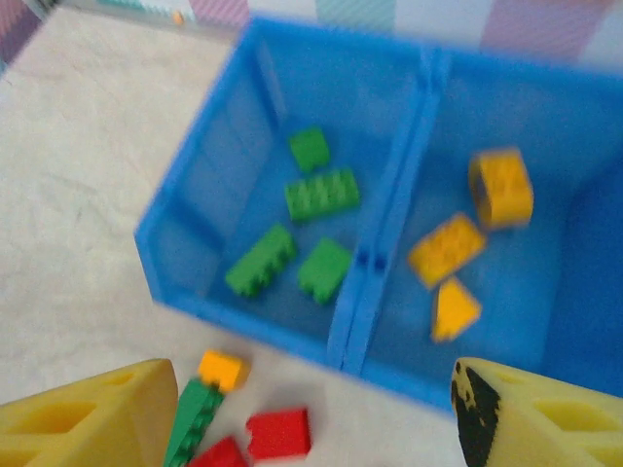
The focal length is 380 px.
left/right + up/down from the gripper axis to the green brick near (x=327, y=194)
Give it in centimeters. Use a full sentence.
To center the green brick near (x=327, y=194) on the tool axis, the gripper moves 1.5 cm to the right and 4.5 cm down.
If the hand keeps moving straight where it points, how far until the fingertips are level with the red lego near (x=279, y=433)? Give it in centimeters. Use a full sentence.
The forward distance from the fingertips along the gripper's axis to the red lego near (x=279, y=433) is 11.2 cm.
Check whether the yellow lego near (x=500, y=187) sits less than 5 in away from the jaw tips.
No
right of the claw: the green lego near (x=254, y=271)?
No
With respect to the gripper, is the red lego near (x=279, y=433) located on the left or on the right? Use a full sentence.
To bring the tool in line with the red lego near (x=279, y=433), nudge it left.
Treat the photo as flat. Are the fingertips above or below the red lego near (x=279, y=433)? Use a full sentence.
The fingertips appear above the red lego near (x=279, y=433) in the photo.
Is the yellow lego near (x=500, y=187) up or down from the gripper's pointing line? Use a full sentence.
In the tool frame, pointing straight at the yellow lego near (x=500, y=187) requires the gripper to move down.
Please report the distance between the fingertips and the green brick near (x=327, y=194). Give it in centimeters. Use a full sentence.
From the end effector fingertips to the green brick near (x=327, y=194) it is 25.7 cm.
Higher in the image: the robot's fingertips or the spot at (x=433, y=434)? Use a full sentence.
The robot's fingertips are higher in the image.
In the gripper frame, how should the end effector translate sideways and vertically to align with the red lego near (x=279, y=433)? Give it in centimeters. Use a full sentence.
In the end effector's frame, pointing the fingers straight at the red lego near (x=279, y=433) calls for a shift of 2.1 cm to the left and 17.3 cm down.
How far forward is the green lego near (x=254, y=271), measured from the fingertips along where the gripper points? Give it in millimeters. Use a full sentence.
Along the gripper's pointing direction, the green lego near (x=254, y=271) lies ahead of the fingertips by 199 mm.
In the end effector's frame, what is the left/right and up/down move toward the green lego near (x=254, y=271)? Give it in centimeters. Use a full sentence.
The in-plane displacement from the gripper axis to the green lego near (x=254, y=271) amounts to 4.5 cm to the left and 9.2 cm down.
